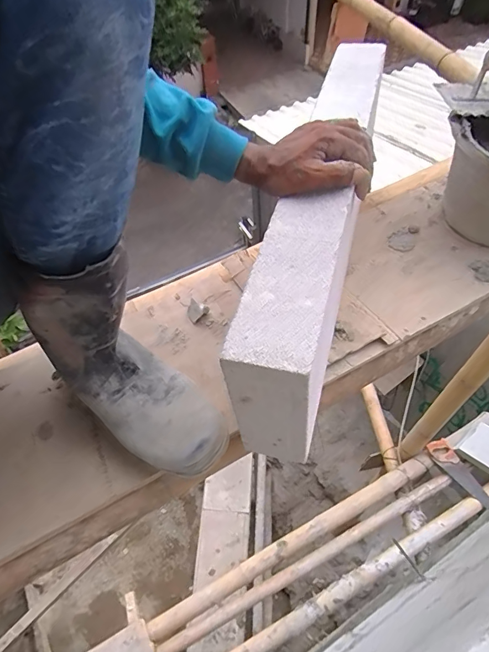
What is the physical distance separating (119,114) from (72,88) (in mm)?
30

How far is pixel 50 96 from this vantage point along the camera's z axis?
0.640ft

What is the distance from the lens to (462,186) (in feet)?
1.974

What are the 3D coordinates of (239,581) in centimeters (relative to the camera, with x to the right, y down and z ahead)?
(-2.1, 118.7, 189.4)

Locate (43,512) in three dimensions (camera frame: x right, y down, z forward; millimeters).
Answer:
(-215, 200, 440)

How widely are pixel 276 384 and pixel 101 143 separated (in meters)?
0.208

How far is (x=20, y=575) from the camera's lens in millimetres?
442

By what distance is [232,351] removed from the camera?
32.1 centimetres

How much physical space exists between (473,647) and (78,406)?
0.536m

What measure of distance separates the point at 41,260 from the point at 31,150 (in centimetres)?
10.0

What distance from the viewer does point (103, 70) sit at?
0.634 feet

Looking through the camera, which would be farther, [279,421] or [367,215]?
[367,215]

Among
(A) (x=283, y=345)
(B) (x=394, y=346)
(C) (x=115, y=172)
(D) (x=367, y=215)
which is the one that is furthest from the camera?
(D) (x=367, y=215)

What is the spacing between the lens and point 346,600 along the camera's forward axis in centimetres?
173.7

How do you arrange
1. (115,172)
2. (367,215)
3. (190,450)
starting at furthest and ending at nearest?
1. (367,215)
2. (190,450)
3. (115,172)

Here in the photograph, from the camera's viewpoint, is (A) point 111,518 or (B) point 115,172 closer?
(B) point 115,172

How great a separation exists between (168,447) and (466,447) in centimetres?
197.8

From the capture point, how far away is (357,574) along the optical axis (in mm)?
1789

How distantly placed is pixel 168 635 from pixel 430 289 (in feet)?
6.362

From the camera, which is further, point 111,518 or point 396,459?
point 396,459

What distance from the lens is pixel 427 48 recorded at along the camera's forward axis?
124.0 centimetres

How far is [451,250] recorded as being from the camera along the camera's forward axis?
650 millimetres

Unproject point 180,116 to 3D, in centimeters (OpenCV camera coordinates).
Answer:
(-6.3, -20.4, 40.4)
